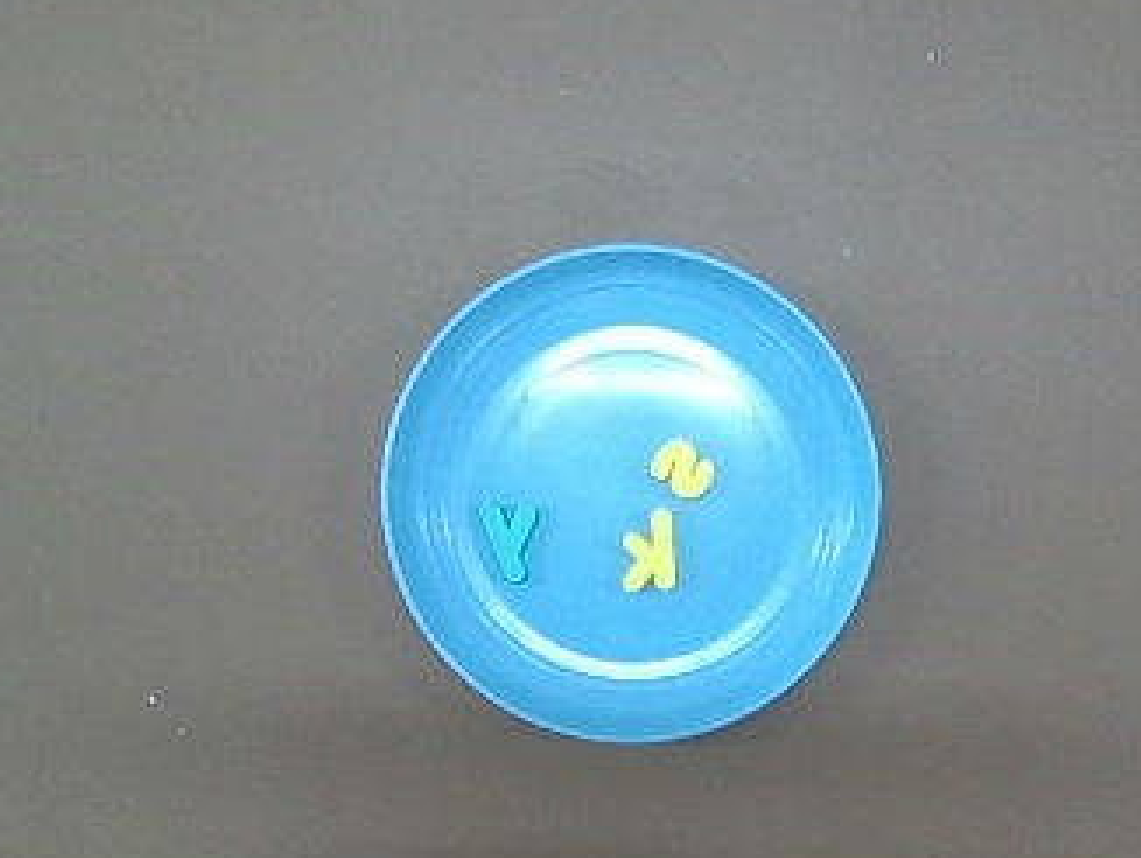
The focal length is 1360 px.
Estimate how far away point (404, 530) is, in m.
0.541
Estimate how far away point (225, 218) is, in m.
0.553
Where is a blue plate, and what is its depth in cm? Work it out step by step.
Location: (628, 450)
Edge pixels: (383, 493), (880, 493)
Span in pixels = 880 − 383 = 497 px
Real span ≈ 19.7 cm
Depth = focal length × real span ÷ span in pixels = 1360 × 19.7 ÷ 497 = 53.9 cm
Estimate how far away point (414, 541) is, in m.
0.543
